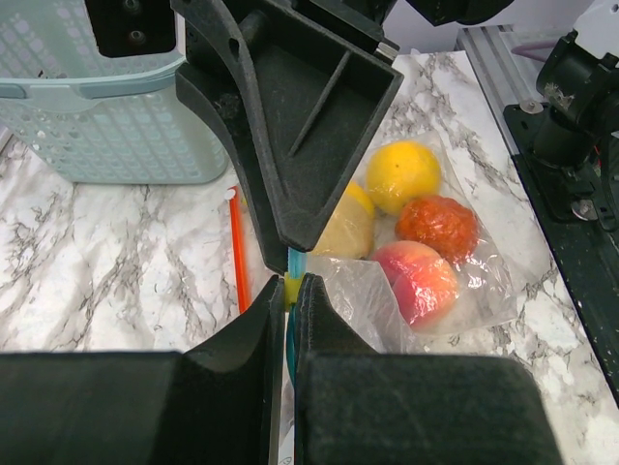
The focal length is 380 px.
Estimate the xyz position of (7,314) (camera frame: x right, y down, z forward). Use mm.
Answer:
(-329, 82, 403)

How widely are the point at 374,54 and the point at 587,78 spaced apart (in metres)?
0.316

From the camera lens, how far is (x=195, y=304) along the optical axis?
1.297ft

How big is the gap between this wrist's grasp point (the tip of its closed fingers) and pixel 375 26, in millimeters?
114

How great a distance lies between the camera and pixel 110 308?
399 mm

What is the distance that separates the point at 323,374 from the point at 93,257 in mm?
480

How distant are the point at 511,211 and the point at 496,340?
0.161 metres

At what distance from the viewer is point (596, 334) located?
1.157 ft

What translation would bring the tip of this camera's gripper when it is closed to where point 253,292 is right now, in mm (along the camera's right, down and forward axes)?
(-55, 39, 250)

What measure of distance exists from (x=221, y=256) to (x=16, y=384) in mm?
403

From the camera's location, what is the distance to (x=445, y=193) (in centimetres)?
41.8

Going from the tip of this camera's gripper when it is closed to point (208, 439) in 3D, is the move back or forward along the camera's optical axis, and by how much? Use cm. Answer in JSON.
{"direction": "back", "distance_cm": 10.8}

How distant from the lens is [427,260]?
32.9cm

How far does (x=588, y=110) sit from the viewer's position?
36.5cm

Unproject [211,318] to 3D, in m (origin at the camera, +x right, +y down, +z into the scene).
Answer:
(-0.104, 0.082, 0.386)

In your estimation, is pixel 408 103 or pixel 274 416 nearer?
pixel 274 416

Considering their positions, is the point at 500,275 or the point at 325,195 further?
the point at 500,275

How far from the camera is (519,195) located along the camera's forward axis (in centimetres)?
44.9

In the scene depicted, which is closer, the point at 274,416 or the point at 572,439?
the point at 274,416

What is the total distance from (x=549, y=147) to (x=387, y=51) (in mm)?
378

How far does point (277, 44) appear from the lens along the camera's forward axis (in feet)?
0.517

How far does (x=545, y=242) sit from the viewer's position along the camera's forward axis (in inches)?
16.19

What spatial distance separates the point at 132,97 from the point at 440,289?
0.329 metres

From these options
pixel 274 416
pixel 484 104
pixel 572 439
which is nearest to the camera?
pixel 274 416

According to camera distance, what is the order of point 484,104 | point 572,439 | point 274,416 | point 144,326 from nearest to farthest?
1. point 274,416
2. point 572,439
3. point 144,326
4. point 484,104

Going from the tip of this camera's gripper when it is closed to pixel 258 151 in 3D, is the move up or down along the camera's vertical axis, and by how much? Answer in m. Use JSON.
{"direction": "up", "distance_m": 0.050}

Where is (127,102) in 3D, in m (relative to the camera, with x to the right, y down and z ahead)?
(-0.178, -0.130, 0.361)
